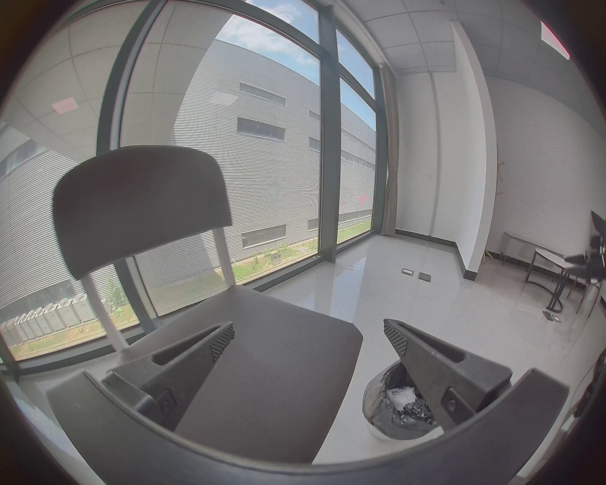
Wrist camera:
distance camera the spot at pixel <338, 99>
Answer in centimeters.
114 centimeters
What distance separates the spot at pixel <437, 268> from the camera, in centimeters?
142 centimeters
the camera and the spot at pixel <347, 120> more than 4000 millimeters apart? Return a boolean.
False
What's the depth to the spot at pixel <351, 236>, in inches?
84 inches
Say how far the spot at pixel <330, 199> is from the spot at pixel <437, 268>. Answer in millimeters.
1359 millimeters
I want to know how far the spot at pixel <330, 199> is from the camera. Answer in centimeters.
142 centimeters
